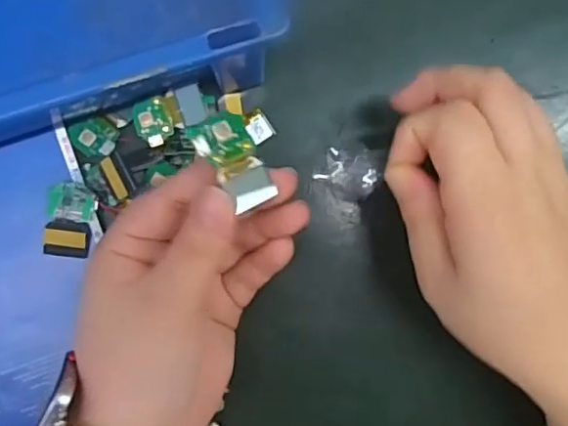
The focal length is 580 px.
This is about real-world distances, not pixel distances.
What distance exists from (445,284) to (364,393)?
0.120m

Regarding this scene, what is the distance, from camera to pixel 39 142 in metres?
0.300

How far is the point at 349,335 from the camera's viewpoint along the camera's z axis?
0.333 m

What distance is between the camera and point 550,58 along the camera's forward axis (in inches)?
12.46

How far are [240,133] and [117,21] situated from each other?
0.114 m

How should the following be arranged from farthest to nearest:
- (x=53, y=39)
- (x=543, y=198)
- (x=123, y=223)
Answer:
(x=53, y=39) → (x=123, y=223) → (x=543, y=198)

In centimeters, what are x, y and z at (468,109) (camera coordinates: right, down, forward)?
(7.4, -4.1, 23.3)

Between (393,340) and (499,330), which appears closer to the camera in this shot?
(499,330)

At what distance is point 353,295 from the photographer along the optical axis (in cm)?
33.4

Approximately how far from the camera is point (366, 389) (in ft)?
1.081

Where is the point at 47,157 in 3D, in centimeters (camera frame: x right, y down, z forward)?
(-12.2, -2.8, 30.0)

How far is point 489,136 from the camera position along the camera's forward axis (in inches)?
9.07

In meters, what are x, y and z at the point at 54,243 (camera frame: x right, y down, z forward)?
(-0.118, 0.016, 0.300)

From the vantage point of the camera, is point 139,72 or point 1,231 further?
point 1,231

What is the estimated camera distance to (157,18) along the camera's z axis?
11.74 inches

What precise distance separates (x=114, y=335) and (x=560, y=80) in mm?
264

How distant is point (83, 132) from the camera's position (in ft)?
0.992

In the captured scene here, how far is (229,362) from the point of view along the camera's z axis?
27.9 centimetres

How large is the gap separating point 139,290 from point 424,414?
182 millimetres

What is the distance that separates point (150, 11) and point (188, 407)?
0.635 ft

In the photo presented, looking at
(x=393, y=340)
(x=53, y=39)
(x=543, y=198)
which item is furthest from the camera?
(x=393, y=340)

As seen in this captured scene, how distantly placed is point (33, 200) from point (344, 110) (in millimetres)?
170

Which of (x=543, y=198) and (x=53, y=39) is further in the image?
(x=53, y=39)
